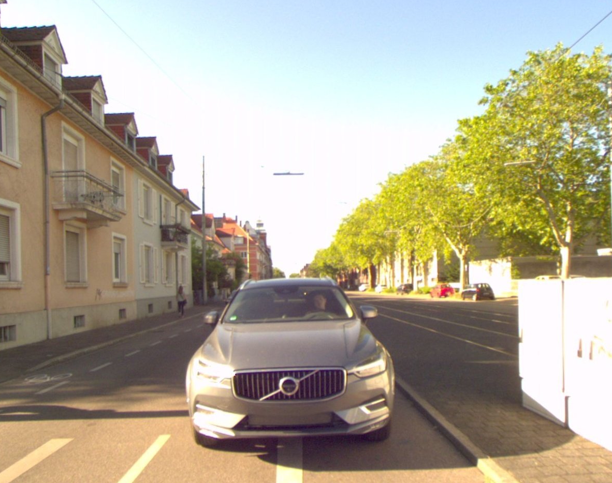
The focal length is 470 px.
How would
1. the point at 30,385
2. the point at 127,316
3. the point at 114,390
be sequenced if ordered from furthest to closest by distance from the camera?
the point at 127,316
the point at 30,385
the point at 114,390

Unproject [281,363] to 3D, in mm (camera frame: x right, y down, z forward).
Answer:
(-225, 1068, 3989)

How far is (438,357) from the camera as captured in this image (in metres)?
9.47

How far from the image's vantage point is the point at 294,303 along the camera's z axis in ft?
18.3

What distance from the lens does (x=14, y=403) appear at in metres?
6.92

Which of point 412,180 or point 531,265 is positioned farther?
point 412,180

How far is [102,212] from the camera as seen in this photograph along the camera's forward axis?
613 inches

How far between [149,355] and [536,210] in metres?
32.5

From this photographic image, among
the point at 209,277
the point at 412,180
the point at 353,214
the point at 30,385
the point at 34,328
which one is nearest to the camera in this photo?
the point at 30,385

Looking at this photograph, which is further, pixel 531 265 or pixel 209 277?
pixel 531 265

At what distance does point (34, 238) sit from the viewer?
43.1ft

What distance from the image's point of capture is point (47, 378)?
28.8 feet

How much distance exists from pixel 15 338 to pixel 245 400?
10.8m

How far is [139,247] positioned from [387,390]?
2048 centimetres

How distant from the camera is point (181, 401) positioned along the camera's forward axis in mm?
3970

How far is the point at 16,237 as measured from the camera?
12.3m

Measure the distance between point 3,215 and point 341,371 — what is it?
11.7 metres

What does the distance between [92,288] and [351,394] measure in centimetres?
1543

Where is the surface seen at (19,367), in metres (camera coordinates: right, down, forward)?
(-6.20, 2.71, 9.65)

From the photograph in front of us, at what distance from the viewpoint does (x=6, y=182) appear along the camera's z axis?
475 inches

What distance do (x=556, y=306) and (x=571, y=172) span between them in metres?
33.1

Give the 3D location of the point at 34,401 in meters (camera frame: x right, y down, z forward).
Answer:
(-4.31, 2.53, 7.03)

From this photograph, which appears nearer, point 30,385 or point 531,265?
point 30,385
